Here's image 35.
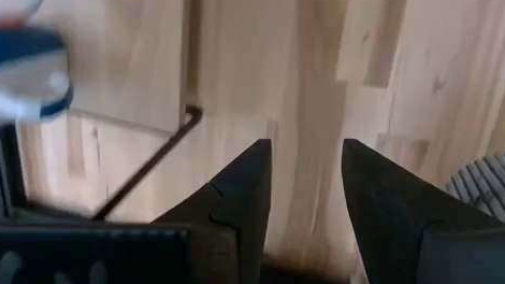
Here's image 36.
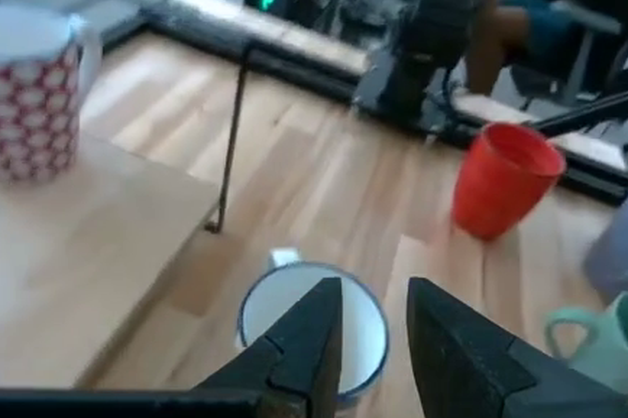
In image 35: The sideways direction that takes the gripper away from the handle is right.
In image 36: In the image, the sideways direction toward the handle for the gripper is right.
